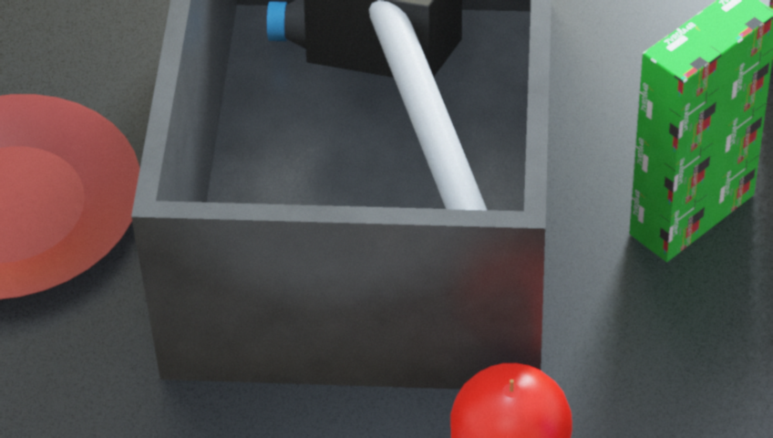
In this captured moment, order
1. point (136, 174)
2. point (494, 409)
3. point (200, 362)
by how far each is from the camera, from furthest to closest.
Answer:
point (136, 174), point (200, 362), point (494, 409)

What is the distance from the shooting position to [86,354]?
62.42 inches

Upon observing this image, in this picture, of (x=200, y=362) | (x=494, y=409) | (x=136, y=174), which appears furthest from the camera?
(x=136, y=174)

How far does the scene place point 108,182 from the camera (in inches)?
65.94

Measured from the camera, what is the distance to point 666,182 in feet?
5.134

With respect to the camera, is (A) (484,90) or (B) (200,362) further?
(A) (484,90)

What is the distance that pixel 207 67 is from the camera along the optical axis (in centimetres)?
165.6

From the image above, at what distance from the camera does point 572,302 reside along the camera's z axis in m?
1.602

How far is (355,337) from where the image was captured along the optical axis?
1.519m

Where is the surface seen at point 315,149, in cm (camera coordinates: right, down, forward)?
(-5.2, -5.2, 170.1)

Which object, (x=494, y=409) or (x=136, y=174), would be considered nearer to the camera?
(x=494, y=409)

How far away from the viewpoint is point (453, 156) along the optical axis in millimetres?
1544

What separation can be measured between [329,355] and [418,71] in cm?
20.8

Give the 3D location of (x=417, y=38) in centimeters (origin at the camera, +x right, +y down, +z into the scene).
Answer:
(2.2, -12.8, 162.6)

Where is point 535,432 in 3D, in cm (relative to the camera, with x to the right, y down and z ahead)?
(9.5, 13.5, 145.4)

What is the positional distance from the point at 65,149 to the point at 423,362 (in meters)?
0.346

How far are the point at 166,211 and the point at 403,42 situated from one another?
24.7 centimetres

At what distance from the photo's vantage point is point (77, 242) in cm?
164.0

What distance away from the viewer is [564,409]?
1.473 metres

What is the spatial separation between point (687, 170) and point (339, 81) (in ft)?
1.024

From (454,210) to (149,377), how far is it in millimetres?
271

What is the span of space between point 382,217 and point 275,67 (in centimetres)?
35.5
